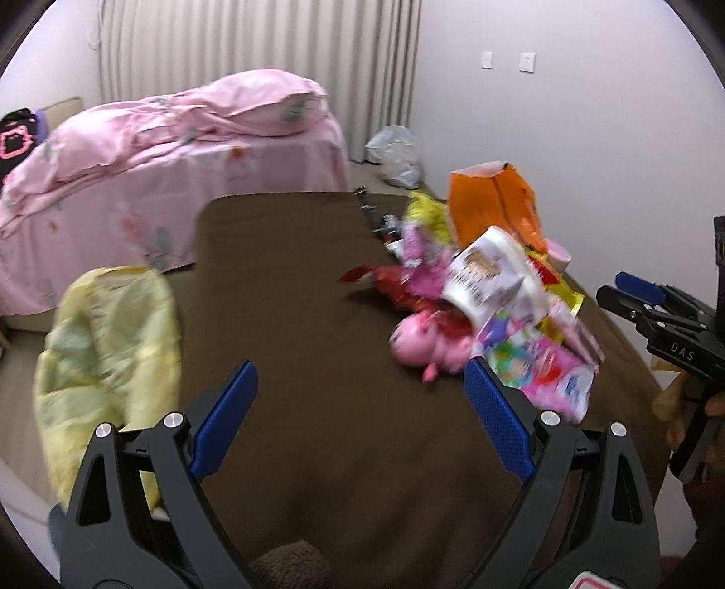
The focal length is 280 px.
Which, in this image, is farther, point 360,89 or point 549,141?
point 360,89

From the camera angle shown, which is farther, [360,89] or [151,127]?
[360,89]

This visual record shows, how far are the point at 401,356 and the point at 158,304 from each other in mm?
217

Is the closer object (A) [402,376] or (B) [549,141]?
(A) [402,376]

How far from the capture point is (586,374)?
16.5cm

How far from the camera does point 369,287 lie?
26.6 centimetres

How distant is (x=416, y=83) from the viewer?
170.7 centimetres

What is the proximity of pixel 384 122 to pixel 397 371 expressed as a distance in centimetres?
230.5

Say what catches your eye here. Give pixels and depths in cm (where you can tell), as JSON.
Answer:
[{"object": "brown tabletop", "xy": [290, 281], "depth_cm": 25.7}, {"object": "yellow trash bag", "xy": [109, 340]}]

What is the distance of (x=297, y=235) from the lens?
12.71 inches

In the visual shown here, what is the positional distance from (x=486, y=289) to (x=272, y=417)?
0.617 ft

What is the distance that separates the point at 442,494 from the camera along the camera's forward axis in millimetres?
128

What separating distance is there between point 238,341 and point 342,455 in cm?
11.3

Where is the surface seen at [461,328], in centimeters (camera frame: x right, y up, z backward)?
(7.9, -3.0, -20.4)

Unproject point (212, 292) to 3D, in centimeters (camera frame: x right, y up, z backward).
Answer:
(-13.3, -0.3, -22.8)

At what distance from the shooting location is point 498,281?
21.9cm

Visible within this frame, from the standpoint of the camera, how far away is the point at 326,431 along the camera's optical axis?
6.10 inches

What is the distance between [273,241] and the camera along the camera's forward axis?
0.305 metres
